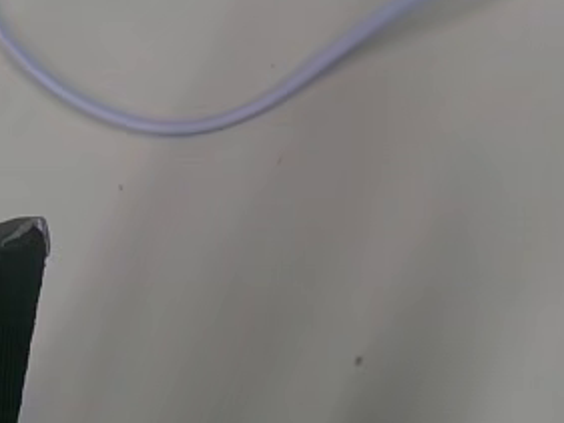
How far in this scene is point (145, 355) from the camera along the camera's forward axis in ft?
0.677

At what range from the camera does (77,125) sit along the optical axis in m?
0.234

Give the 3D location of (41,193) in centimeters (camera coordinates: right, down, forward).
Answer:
(-7.0, -0.5, 22.7)

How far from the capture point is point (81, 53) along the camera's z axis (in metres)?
0.242

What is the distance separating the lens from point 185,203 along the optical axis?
0.224 meters

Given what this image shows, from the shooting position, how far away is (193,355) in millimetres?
207

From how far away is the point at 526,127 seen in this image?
22.5 cm

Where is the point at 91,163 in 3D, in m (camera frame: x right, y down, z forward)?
(-0.056, -0.014, 0.230)

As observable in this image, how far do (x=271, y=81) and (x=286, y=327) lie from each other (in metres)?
0.074

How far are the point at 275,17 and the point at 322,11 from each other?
14mm

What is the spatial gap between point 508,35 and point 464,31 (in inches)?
0.51

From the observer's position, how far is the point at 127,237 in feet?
0.725

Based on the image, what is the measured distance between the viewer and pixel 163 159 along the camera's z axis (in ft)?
0.750

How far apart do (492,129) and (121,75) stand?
11.1 cm

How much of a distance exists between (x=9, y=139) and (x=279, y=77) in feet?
0.274

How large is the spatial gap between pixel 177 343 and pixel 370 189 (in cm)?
6.7

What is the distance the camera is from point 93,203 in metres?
0.225

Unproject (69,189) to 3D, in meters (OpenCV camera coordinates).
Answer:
(-0.062, -0.006, 0.227)
